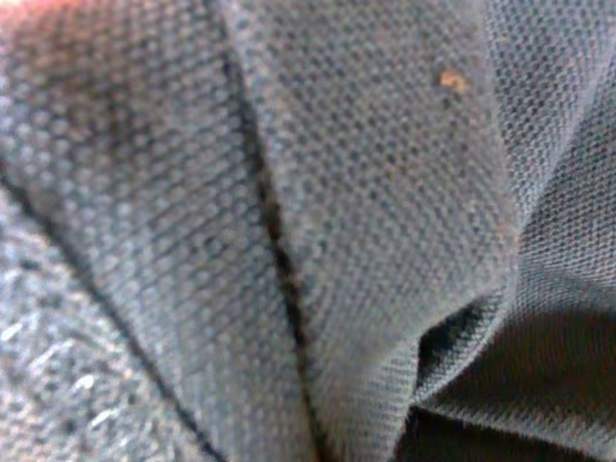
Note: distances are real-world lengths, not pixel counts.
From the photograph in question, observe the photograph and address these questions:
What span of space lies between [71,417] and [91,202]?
0.095ft

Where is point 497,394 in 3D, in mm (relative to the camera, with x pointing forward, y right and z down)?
(104, 47, 41)

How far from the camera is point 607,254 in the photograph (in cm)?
9.5

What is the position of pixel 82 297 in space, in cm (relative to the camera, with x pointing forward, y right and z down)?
(5.4, -3.0, 0.9)

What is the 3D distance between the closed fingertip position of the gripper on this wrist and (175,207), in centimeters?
5.6

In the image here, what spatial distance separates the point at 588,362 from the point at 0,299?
0.13 meters

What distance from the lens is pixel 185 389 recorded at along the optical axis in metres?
0.06

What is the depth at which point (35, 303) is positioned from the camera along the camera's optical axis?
0.05m

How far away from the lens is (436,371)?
0.09 metres

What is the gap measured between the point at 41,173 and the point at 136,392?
32 mm

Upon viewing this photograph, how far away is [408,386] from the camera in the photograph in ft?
0.26

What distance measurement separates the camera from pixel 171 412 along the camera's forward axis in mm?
58

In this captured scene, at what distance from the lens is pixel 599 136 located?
0.09 meters

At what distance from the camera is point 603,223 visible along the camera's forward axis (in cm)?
9.4

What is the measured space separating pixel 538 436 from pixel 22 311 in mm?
112

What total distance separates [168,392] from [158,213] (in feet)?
0.08

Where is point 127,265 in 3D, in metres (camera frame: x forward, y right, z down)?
(0.055, -0.024, 0.005)

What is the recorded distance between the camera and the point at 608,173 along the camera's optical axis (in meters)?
0.09

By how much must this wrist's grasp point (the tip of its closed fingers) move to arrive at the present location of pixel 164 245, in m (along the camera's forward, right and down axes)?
(-0.039, -0.016, -0.032)
